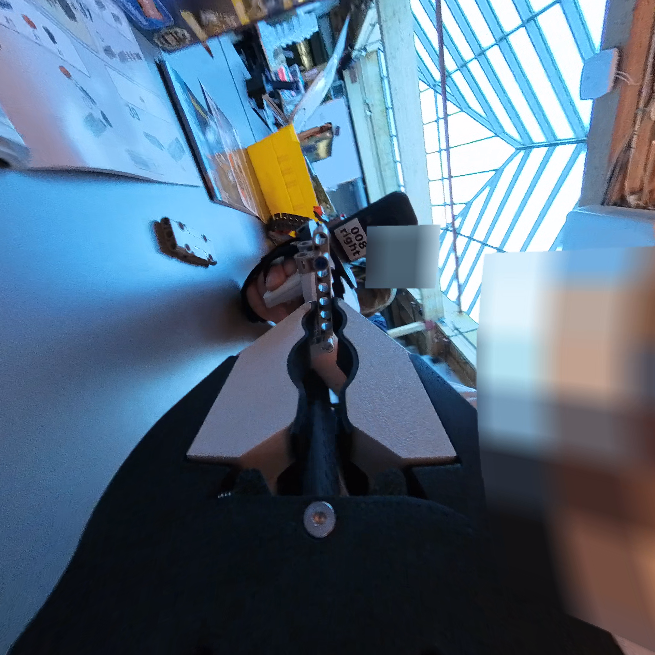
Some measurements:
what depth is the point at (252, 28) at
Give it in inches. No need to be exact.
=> 133 in
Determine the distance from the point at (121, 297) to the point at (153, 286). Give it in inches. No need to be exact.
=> 1 in
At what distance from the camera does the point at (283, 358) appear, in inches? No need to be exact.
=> 4 in
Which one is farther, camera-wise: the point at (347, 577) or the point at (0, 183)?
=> the point at (0, 183)
